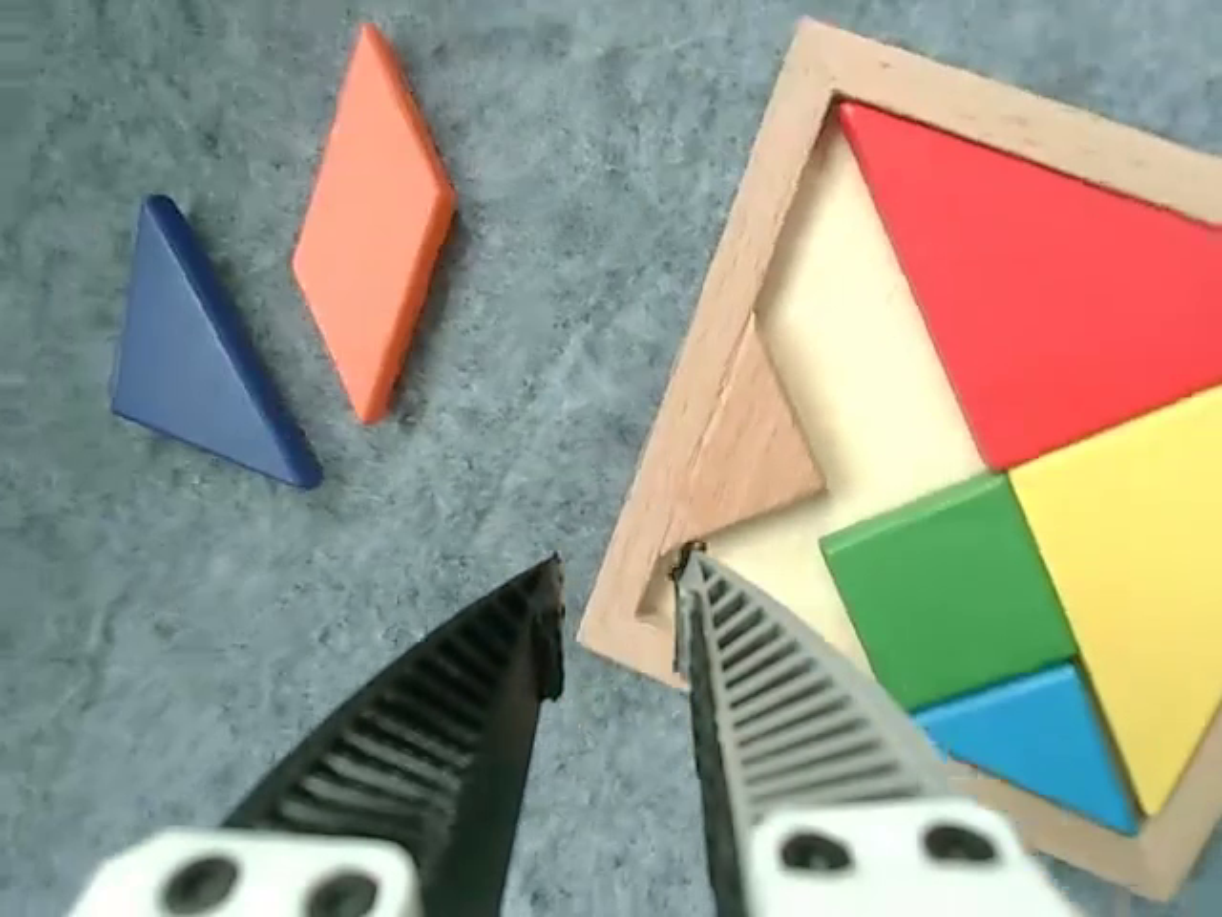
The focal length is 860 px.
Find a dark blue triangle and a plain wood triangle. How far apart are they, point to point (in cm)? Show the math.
Dark blue triangle: pixel (193, 352), depth ≈ 17.9 cm
Plain wood triangle: pixel (749, 457), depth ≈ 16.8 cm
Gap in the image plane ≈ 11.5 cm
Depth gap = 17.9 - 16.8 = 1.1 cm
Total distance = √(gap in the image plane² + depth gap²) = √(11.5² + 1.1²) = 11.6 cm
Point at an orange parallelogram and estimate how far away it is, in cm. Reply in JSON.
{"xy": [377, 218], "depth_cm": 16.8}
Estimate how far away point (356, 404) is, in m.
0.176
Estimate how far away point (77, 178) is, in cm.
19.0
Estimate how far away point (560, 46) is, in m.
0.166
